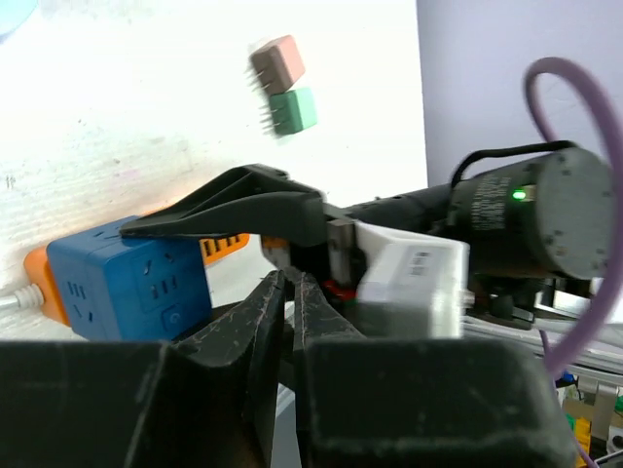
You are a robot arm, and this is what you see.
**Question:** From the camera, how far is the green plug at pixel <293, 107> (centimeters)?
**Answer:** Approx. 37.8 cm

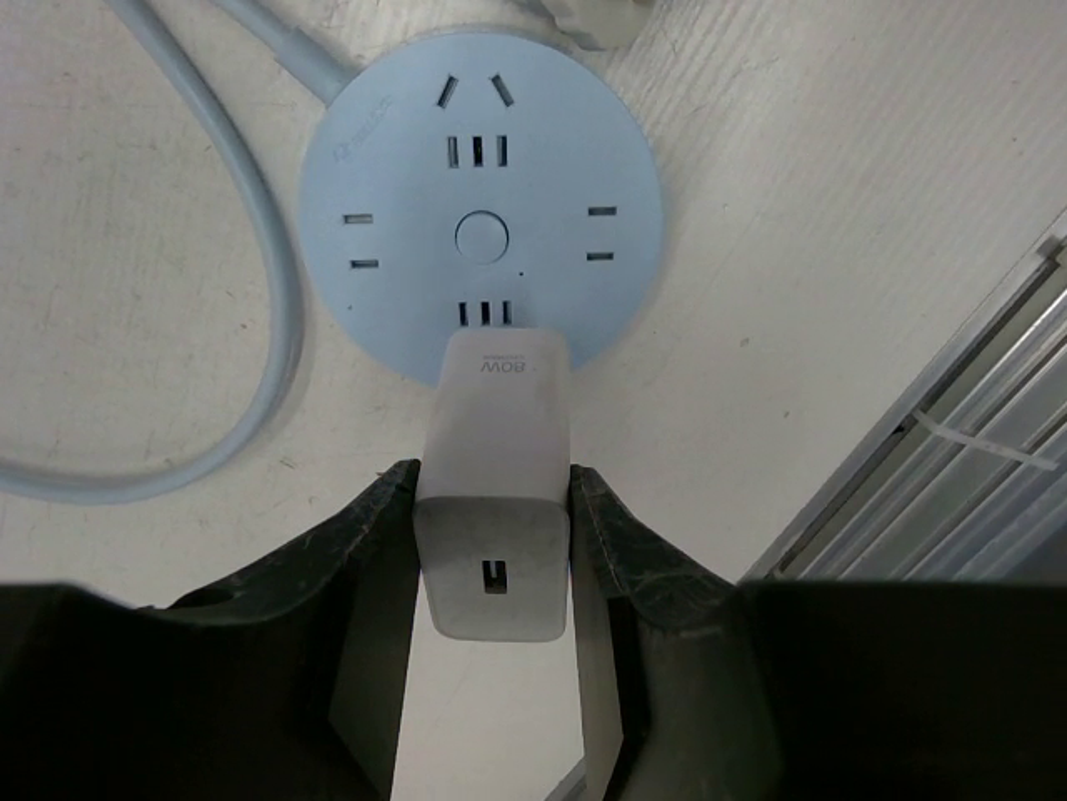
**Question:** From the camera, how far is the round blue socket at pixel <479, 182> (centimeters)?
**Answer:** Approx. 17.2 cm

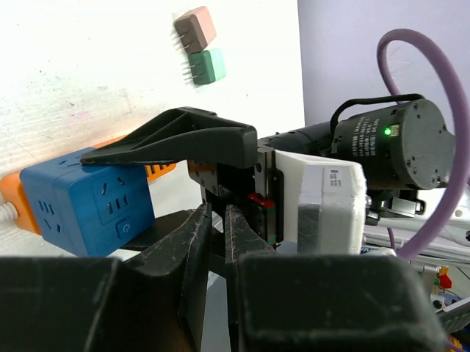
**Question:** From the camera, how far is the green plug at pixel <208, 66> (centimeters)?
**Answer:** Approx. 36.8 cm

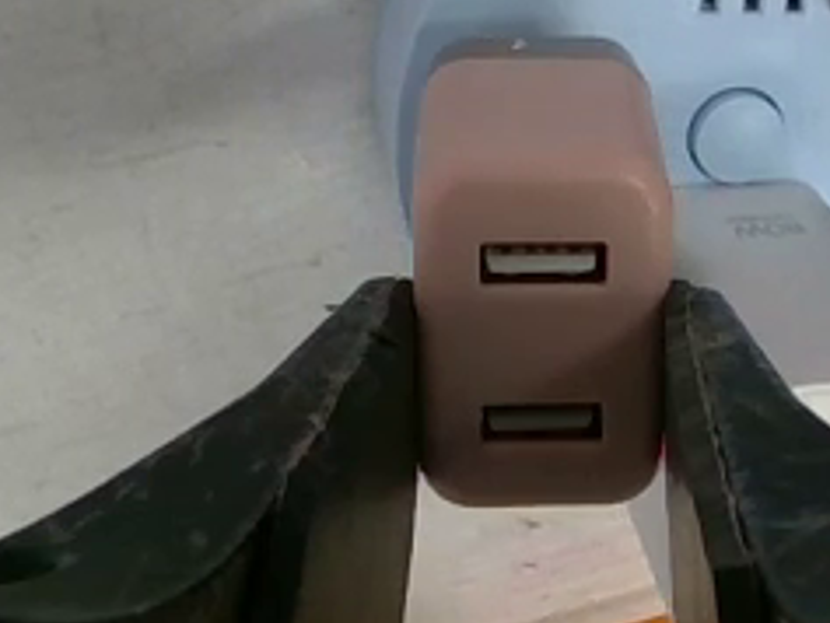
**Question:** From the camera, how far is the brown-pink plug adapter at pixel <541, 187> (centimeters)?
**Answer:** Approx. 13.2 cm

